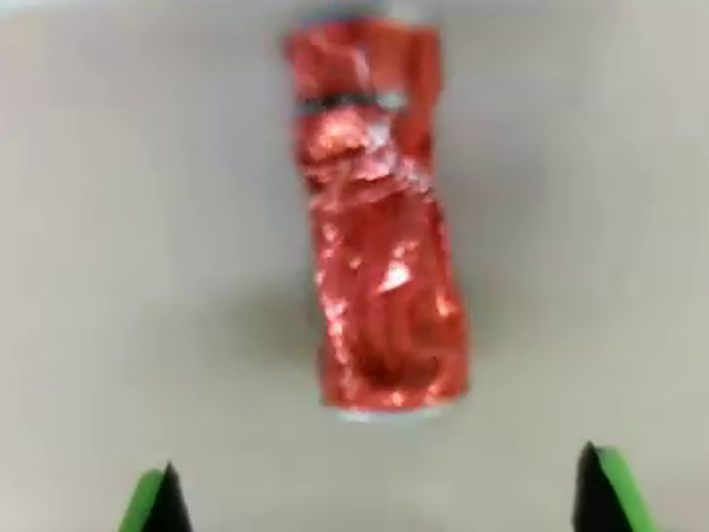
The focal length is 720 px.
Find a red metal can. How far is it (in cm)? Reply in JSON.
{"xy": [364, 61], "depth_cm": 20.0}
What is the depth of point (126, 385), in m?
0.27
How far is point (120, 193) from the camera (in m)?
0.25
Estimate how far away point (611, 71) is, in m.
0.24
